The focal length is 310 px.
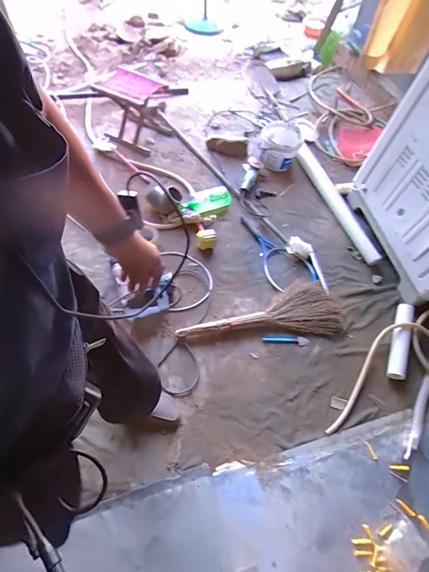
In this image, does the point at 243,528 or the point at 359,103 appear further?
the point at 359,103

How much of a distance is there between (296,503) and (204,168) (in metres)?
1.646

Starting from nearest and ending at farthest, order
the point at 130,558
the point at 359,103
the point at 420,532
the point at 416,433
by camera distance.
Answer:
the point at 130,558 → the point at 420,532 → the point at 416,433 → the point at 359,103

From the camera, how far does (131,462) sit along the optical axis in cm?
101.6

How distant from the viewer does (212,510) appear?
3.149 feet

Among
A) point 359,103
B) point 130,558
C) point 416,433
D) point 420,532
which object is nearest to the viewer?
point 130,558

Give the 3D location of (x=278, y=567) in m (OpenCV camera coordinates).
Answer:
(0.189, 0.823, 0.901)

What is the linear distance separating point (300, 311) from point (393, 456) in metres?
0.598

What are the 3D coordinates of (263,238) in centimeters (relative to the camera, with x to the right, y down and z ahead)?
(24.6, -23.8, 155.3)

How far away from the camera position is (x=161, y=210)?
1.538 metres

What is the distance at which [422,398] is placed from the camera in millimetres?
1183

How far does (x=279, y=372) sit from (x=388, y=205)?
0.921 m

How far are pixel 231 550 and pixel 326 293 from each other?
0.983 meters

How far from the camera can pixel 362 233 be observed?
5.140ft

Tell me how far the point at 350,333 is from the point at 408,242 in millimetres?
453

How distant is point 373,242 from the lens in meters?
1.520

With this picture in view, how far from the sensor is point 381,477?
1044 millimetres

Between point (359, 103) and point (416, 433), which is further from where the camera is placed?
point (359, 103)

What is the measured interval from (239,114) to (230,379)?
180.3cm

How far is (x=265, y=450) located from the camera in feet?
3.508

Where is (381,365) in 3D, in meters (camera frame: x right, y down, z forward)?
(0.661, 0.314, 1.221)

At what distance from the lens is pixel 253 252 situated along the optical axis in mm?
1533

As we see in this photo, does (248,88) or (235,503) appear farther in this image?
(248,88)
